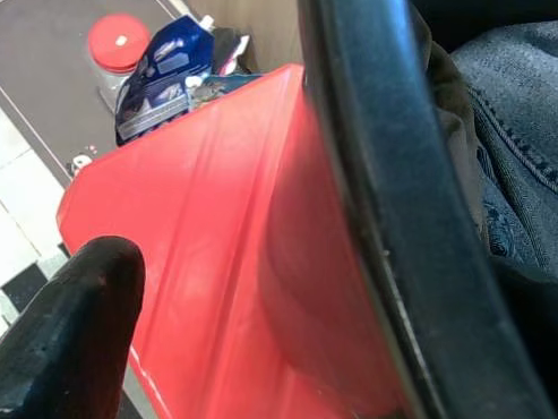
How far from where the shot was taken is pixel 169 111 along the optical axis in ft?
2.766

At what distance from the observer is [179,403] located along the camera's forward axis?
0.306 m

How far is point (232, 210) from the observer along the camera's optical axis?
34.7 cm

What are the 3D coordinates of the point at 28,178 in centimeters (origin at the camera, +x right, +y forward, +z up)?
(-45.6, 81.0, 5.7)

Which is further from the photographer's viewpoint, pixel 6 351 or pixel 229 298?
pixel 229 298

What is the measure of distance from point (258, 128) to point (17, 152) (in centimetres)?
64.1

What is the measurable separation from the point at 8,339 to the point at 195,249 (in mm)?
276

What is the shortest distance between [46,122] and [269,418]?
2.400 ft

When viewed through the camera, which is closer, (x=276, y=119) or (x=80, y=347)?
(x=80, y=347)

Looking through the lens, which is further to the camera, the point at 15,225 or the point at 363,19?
the point at 15,225

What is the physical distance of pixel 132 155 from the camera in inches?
13.87

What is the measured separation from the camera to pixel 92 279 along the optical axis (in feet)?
0.235

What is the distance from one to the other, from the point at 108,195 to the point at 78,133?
558 mm

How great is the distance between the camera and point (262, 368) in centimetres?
31.6

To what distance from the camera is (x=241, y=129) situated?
0.371 metres

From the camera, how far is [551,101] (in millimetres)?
255

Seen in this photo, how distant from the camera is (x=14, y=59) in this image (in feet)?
2.745

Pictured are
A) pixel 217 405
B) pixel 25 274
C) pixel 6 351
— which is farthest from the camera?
pixel 25 274

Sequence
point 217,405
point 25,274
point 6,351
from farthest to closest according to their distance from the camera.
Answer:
1. point 25,274
2. point 217,405
3. point 6,351

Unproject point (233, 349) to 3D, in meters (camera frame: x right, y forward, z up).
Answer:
(-0.031, 0.317, -0.098)

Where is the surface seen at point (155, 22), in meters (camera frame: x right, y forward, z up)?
(-0.238, 0.880, 0.363)

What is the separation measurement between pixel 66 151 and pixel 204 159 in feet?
1.883

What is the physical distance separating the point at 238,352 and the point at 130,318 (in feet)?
0.793
